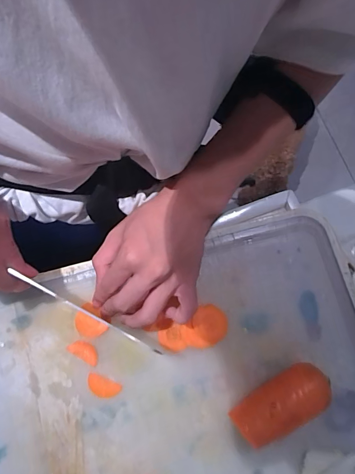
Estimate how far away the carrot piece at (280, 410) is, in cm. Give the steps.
Edge pixels: (239, 432), (326, 376)
Actual span ≈ 9.2 cm
Span in pixels = √((326 - 239)² + (432 - 376)²) = 103 px
Focal length ≈ 350 px
Distance from the camera = focal length · actual span / span in pixels = 350 · 9.2 / 103 = 31.3 cm
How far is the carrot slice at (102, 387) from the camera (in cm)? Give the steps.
Edge pixels: (88, 376), (121, 391)
Actual span ≈ 3.4 cm
Span in pixels = √((121 - 88)² + (391 - 376)²) = 36 px
Distance from the camera = focal length · actual span / span in pixels = 350 · 3.4 / 36 = 33.1 cm
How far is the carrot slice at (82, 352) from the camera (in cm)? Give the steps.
Edge pixels: (69, 345), (97, 363)
Actual span ≈ 3.2 cm
Span in pixels = √((97 - 69)² + (363 - 345)²) = 33 px
Distance from the camera = focal length · actual span / span in pixels = 350 · 3.2 / 33 = 33.9 cm
